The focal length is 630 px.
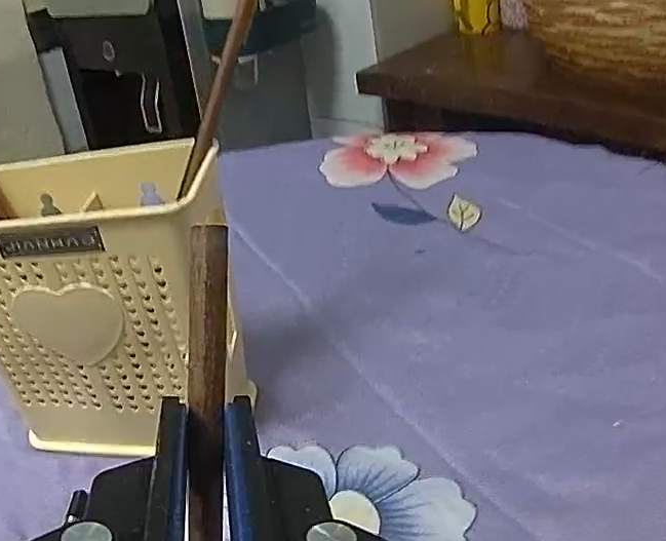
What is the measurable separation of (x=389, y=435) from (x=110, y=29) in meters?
0.812

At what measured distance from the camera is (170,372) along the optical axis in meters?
0.294

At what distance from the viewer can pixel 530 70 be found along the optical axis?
2.790 feet

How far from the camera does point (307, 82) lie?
1085 mm

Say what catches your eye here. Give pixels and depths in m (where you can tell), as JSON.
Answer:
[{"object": "dark brown chopstick", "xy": [206, 308]}, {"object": "woven basin", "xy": [648, 21], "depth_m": 0.641}, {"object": "holder", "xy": [78, 308], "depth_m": 0.270}]

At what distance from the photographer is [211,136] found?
0.282 meters

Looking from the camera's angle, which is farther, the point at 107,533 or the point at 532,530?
the point at 532,530

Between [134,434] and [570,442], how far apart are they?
0.766 feet

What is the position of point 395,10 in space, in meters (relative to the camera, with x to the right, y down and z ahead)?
(0.116, -0.419, 0.971)

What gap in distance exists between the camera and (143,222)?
9.54 inches

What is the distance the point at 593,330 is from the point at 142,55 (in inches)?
30.09

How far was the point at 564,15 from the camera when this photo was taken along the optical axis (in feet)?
2.368

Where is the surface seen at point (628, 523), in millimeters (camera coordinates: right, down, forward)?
(146, 117, 261)

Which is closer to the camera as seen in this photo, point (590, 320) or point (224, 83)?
point (224, 83)

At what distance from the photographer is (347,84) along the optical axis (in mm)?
1035

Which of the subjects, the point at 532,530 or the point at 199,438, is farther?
the point at 532,530

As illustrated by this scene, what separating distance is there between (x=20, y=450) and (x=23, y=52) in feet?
2.928

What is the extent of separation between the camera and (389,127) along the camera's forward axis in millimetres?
1020
